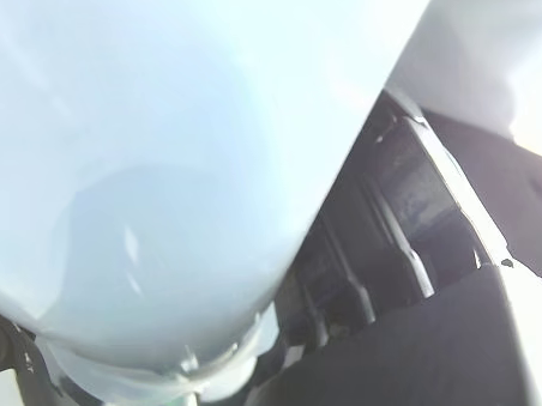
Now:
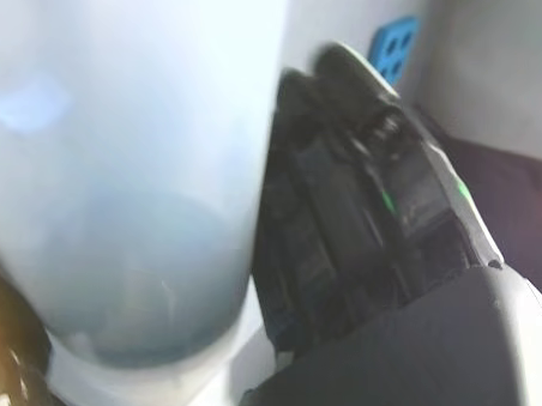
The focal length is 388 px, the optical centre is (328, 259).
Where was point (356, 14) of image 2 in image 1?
out of view
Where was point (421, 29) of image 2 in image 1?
out of view
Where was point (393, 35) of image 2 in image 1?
out of view
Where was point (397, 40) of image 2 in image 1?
out of view
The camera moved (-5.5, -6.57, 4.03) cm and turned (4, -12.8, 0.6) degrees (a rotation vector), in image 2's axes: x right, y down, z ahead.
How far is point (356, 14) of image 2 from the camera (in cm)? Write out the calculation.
Match in image 1: out of view, so can't triangulate
Estimated depth ≈ 21.4 cm
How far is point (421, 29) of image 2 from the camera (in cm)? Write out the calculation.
Match in image 1: out of view, so can't triangulate
Estimated depth ≈ 30.5 cm
